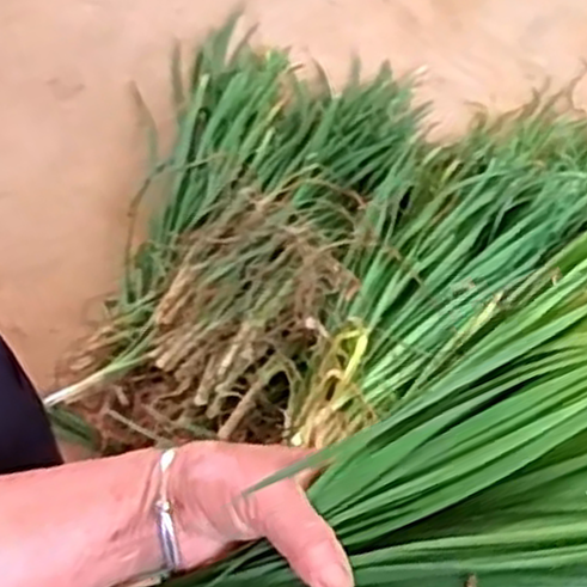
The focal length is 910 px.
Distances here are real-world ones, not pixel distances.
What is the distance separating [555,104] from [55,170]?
2.149ft

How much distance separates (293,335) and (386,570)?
1.583 ft

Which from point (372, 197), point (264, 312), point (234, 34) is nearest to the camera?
point (264, 312)

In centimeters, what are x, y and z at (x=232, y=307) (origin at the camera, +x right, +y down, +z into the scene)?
(-5.7, 1.5, 91.0)

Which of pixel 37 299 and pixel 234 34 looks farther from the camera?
pixel 234 34

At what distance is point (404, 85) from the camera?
125.0 centimetres

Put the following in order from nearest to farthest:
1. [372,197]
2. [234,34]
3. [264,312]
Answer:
1. [264,312]
2. [372,197]
3. [234,34]

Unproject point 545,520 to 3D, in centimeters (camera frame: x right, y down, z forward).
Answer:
(11.1, 10.0, 38.4)

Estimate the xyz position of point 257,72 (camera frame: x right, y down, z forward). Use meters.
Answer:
(-0.043, -0.291, 1.255)

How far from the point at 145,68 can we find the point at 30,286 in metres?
0.369

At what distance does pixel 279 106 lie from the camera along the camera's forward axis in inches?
47.80

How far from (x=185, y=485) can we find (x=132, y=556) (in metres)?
0.045

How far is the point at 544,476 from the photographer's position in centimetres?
39.5

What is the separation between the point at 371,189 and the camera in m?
1.049

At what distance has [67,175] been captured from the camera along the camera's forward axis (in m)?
1.184

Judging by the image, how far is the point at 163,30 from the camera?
1.329 m

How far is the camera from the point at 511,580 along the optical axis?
0.390 metres

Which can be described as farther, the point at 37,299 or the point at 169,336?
the point at 37,299

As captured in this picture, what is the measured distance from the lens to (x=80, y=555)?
0.423 metres

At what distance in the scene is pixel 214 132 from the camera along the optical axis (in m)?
1.170

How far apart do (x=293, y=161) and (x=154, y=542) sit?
729 mm

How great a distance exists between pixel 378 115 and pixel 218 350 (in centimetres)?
46.7
